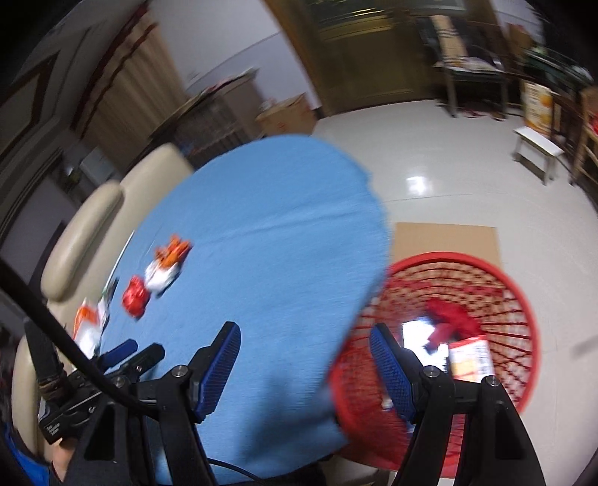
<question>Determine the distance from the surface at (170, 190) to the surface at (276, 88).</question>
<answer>1.93 metres</answer>
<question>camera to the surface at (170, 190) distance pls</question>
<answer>0.89 metres</answer>
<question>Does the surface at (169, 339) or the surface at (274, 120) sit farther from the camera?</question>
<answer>the surface at (274, 120)</answer>
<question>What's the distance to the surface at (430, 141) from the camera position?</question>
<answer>1.26 metres</answer>
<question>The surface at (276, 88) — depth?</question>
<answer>1.96 metres</answer>
